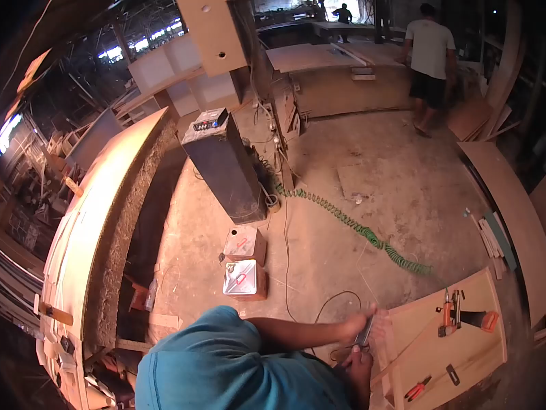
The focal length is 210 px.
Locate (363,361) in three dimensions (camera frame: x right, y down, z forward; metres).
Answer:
(0.213, 0.381, 0.369)

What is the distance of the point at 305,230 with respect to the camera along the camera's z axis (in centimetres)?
159.4

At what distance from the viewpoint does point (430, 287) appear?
1063 millimetres

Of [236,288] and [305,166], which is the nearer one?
[236,288]

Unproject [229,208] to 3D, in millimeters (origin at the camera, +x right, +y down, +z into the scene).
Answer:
(-331, 22, 1587)

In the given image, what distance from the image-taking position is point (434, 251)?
1197mm

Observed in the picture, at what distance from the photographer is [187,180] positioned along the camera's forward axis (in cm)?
221.7

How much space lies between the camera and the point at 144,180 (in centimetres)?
157.5

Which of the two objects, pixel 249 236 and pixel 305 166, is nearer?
pixel 249 236

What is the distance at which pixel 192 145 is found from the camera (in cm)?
112.6

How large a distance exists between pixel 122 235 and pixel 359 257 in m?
1.723

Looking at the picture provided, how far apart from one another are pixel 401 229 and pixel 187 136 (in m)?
1.627

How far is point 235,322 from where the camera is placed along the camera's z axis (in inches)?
11.59

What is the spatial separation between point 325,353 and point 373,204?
118.2cm

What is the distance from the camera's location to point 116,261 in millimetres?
1118

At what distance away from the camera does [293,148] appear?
2144 mm

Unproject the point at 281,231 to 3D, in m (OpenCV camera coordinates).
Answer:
(0.064, 0.207, 1.649)

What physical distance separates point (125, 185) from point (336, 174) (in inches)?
70.64

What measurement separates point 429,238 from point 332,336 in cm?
140.3

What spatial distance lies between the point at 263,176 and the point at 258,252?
75.2 cm
